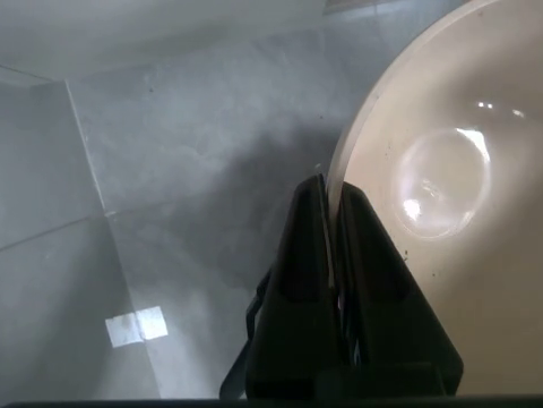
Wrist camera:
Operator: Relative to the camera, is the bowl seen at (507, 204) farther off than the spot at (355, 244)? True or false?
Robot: True.
